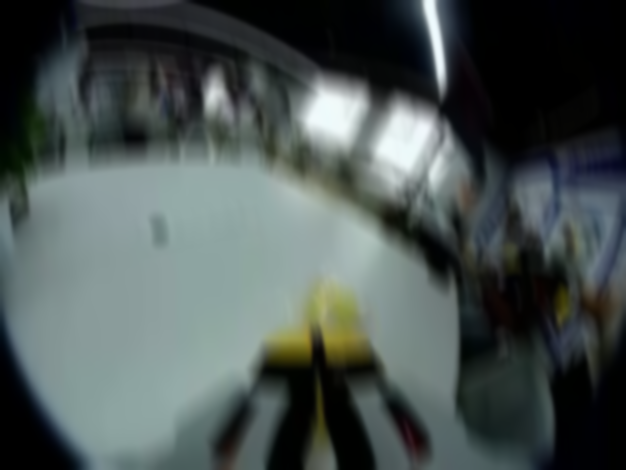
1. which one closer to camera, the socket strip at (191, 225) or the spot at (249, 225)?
the socket strip at (191, 225)
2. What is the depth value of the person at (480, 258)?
130.1 cm
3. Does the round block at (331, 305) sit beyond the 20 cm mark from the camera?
yes
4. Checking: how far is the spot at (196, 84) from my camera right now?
208.5 cm
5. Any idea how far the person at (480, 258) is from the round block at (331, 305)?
167.2 cm
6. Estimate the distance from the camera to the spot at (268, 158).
356.0 cm
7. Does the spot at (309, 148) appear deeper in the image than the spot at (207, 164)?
yes
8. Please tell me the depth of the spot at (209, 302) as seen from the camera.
25.1 cm
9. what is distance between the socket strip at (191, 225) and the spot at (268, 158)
353.7 cm
